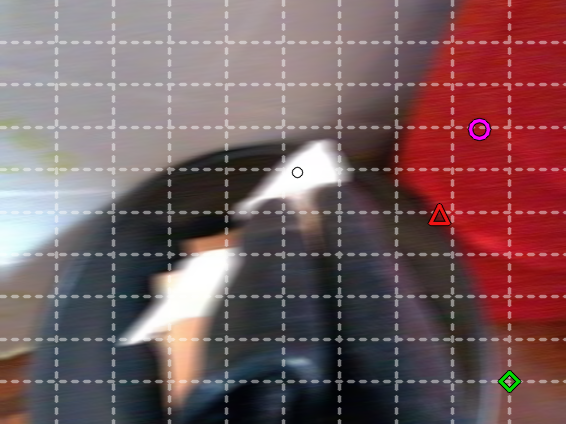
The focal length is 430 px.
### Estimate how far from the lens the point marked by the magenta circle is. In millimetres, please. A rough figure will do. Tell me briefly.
The depth is 223 mm.

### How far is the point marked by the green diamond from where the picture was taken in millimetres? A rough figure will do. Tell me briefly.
That's 505 mm.

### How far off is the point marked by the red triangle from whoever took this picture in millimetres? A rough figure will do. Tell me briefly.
294 mm or so.

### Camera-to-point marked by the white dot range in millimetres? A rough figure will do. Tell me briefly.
The depth is 117 mm.

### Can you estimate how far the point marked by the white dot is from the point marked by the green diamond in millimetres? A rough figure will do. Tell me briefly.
Estimated: 519 mm.

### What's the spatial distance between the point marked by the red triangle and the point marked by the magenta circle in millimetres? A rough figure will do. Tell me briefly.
Around 84 mm, point to point.

